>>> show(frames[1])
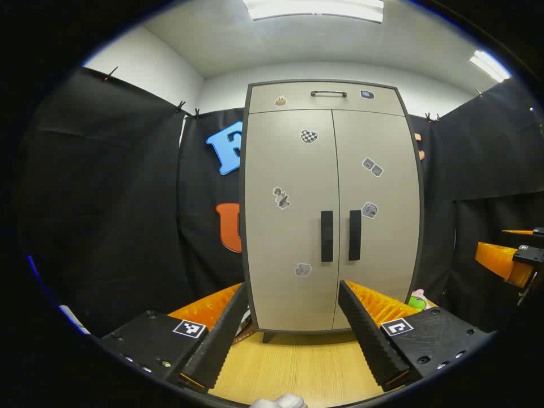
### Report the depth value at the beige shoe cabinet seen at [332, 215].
~16.3 inches

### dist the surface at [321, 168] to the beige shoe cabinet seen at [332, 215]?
~5.6 inches

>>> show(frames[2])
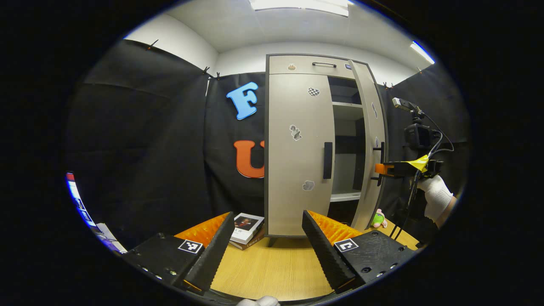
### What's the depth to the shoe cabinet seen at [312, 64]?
~17.7 inches

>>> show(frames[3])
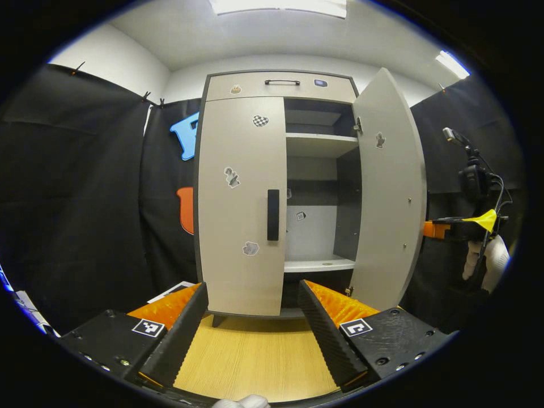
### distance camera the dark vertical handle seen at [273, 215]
~17.8 inches

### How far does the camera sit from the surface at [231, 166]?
~18.8 inches

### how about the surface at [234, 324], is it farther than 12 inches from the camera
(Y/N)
Y

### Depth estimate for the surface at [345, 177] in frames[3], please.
~25.4 inches

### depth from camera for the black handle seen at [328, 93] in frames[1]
~17.8 inches

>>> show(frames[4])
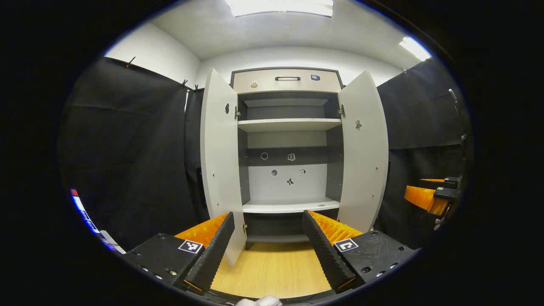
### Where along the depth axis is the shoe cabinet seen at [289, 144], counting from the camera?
~31.5 inches

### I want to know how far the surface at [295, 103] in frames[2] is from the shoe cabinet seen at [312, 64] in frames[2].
~9.9 inches

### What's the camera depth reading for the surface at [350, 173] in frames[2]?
~28.5 inches

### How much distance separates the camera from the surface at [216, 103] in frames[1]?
~53.1 inches

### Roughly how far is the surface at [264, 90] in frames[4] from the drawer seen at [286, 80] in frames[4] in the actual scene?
~4.6 inches

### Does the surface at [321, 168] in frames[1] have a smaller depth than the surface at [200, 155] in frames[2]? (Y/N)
Y

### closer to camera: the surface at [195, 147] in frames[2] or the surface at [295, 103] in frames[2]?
the surface at [295, 103] in frames[2]

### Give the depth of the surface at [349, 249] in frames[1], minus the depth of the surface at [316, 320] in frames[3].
13.3 inches

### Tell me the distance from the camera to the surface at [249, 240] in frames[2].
~20.6 inches

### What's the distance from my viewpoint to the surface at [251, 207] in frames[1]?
~18.9 inches

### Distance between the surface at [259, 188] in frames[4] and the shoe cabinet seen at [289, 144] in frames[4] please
~13.7 inches

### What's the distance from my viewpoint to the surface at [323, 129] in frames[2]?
~18.4 inches

